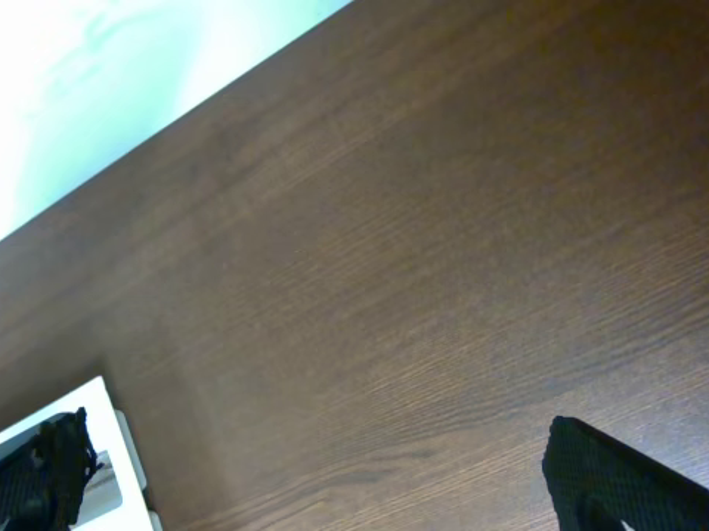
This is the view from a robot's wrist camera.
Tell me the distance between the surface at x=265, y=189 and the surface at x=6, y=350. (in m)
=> roughly 0.357 m
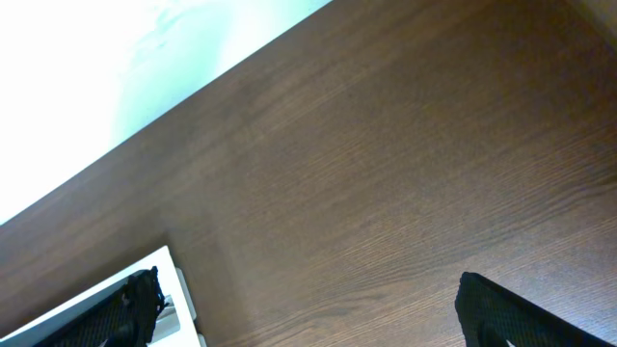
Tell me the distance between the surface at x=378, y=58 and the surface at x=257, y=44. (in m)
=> roughly 0.199 m
